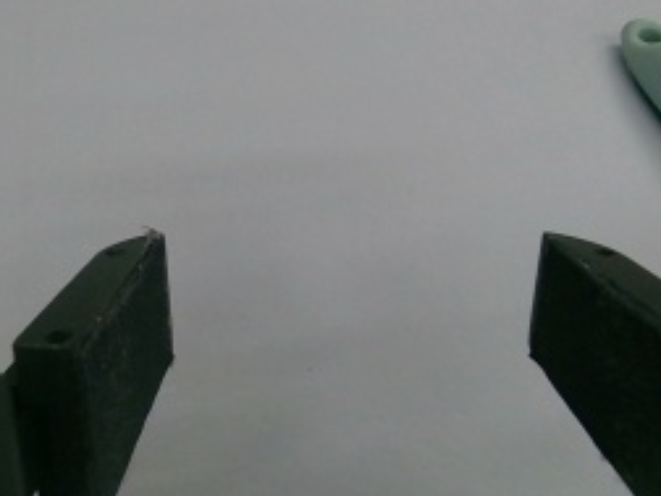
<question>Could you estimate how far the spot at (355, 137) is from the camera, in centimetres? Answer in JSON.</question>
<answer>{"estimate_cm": 20}</answer>
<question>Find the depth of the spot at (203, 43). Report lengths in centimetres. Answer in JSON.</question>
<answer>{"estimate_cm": 22}</answer>
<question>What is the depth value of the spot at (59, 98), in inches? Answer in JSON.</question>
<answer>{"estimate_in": 8}</answer>
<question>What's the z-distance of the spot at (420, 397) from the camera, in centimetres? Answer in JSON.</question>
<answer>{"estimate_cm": 15}</answer>
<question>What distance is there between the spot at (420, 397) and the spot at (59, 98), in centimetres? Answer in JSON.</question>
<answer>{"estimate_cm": 16}</answer>
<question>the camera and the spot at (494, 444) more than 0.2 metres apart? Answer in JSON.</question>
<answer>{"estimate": false}</answer>
